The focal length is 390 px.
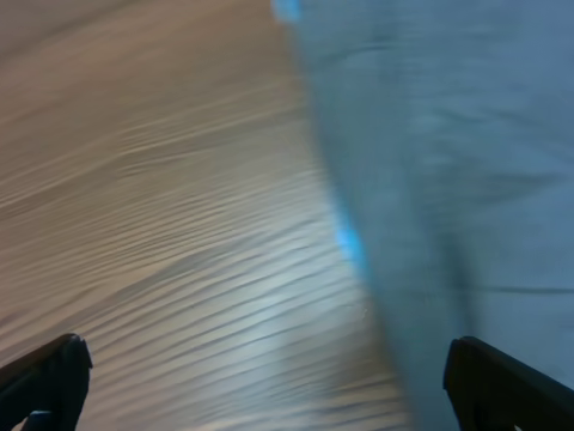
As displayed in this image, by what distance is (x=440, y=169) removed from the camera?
0.773 feet

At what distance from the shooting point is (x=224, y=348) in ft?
0.919

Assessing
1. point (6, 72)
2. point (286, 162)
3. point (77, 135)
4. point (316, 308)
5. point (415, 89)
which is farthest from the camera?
point (6, 72)

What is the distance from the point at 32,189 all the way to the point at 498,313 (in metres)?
0.368

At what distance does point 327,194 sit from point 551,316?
0.155 meters

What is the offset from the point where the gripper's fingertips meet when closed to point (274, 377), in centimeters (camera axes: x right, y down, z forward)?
(-0.4, 7.9, 17.7)

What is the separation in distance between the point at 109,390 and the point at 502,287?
0.277 meters

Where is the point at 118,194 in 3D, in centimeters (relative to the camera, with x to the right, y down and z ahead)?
(-14.1, -1.8, 31.8)

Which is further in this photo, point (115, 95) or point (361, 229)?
point (115, 95)

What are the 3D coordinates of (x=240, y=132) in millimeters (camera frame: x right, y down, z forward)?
(-38, -68, 315)

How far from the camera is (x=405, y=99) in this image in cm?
24.9

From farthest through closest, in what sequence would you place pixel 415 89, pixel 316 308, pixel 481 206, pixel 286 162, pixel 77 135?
pixel 77 135
pixel 286 162
pixel 316 308
pixel 415 89
pixel 481 206

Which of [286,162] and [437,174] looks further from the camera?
[286,162]

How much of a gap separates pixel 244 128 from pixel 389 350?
19.8cm

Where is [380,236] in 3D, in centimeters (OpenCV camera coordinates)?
(5.6, 1.3, 23.7)

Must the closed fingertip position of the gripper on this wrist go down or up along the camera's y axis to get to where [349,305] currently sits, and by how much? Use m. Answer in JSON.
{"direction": "down", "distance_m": 0.029}

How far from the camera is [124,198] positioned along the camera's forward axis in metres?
0.317

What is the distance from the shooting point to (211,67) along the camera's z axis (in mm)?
332

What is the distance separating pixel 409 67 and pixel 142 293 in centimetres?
25.1

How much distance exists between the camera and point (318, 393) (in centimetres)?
26.6

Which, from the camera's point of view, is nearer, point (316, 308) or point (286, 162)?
point (316, 308)

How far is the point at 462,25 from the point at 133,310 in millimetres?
307

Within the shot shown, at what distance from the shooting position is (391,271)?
0.234 metres

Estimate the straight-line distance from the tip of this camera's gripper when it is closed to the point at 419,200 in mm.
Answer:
168

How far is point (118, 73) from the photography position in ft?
1.129

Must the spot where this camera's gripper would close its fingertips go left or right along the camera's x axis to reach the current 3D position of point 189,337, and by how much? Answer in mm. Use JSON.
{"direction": "left", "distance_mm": 67}

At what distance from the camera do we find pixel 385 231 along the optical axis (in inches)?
9.33
